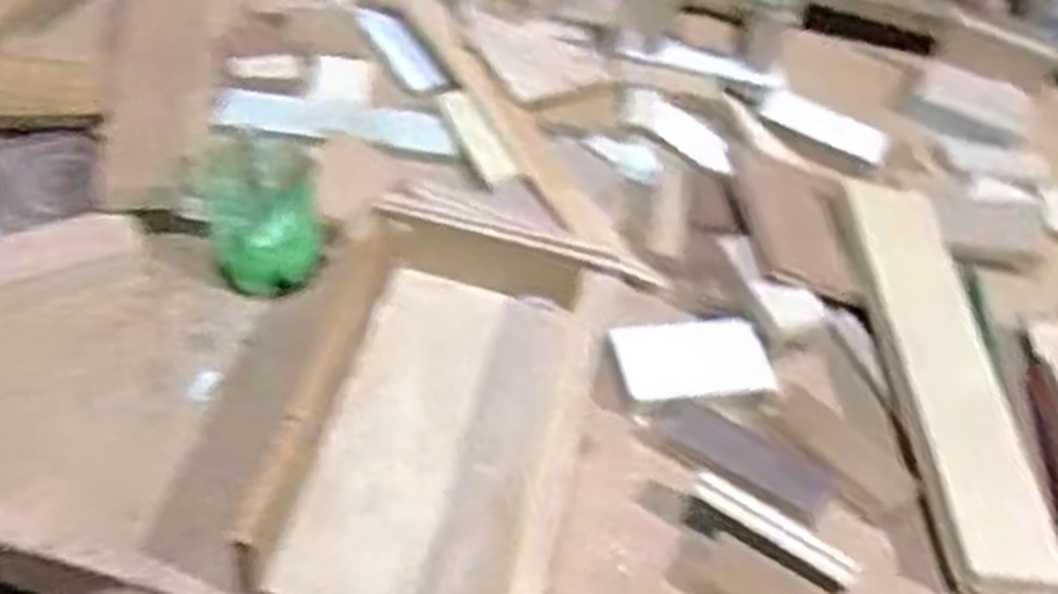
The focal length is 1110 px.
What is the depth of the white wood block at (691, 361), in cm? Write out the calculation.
Endpoints: (614, 368), (767, 355)
Actual span ≈ 8.1 cm
Span in pixels = √((767 − 614)² + (368 − 355)²) = 154 px
Distance from the camera = focal length × actual span ÷ span in pixels = 1110 × 8.1 ÷ 154 = 58.4 cm
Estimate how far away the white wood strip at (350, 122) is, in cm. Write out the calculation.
Endpoints: (216, 105), (452, 137)
Actual span ≈ 14.9 cm
Span in pixels = √((452 − 216)² + (137 − 105)²) = 238 px
Distance from the camera = focal length × actual span ÷ span in pixels = 1110 × 14.9 ÷ 238 = 69.5 cm
